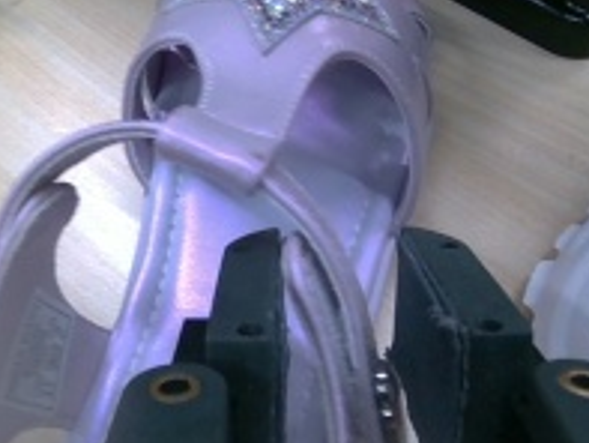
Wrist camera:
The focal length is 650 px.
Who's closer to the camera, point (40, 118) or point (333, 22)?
point (333, 22)
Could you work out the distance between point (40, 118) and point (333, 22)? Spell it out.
ninety-nine millimetres
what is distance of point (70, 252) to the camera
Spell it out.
one hundred sixty millimetres
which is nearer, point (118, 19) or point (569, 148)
point (569, 148)
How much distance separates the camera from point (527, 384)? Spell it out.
seventy-one millimetres
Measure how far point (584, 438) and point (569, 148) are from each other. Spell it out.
one hundred twenty-six millimetres
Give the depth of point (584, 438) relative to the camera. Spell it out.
sixty-one millimetres
